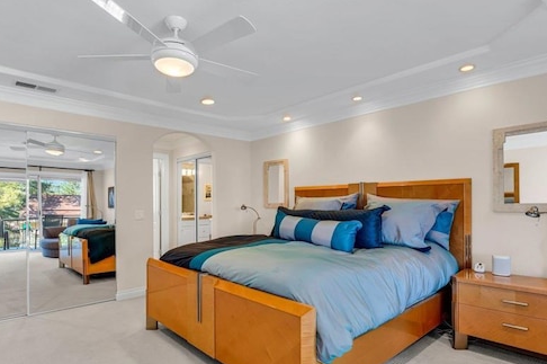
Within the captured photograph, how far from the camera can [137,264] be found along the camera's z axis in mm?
4119

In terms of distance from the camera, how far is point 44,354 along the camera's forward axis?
8.02ft

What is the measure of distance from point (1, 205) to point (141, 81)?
10.7ft

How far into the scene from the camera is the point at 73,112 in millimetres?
3702

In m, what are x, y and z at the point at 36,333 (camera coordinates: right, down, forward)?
(-2.33, 1.48, 2.87)

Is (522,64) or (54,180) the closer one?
(522,64)

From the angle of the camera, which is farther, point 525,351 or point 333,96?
point 333,96

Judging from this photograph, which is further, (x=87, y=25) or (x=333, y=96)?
(x=333, y=96)

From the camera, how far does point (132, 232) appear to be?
4.08m

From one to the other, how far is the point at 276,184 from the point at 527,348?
3.48 m

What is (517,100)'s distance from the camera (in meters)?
3.13

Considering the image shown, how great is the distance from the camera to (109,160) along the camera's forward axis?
406 centimetres

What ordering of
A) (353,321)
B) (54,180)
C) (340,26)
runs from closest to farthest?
(353,321) < (340,26) < (54,180)

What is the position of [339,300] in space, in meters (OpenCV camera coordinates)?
(0.38, 0.71, 1.90)

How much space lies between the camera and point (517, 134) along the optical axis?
3.10 m

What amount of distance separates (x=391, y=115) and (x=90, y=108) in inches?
143

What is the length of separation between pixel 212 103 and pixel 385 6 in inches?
93.8

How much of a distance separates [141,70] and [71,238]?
8.23ft

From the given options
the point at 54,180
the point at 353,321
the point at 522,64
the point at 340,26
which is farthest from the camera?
the point at 54,180

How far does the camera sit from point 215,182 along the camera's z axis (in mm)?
5139

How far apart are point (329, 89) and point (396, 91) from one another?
74cm

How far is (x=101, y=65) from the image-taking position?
2.85 metres

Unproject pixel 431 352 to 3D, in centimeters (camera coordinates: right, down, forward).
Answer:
(133, 145, 274)
